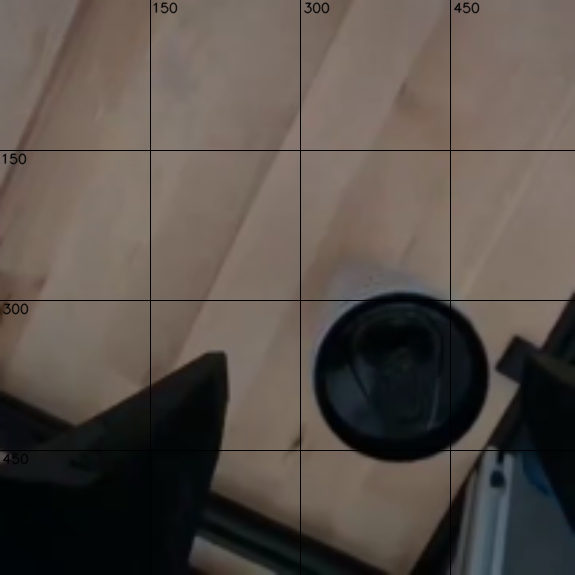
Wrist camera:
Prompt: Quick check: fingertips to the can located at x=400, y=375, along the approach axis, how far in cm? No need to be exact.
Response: ~5 cm

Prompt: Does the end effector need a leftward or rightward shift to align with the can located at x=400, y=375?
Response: right

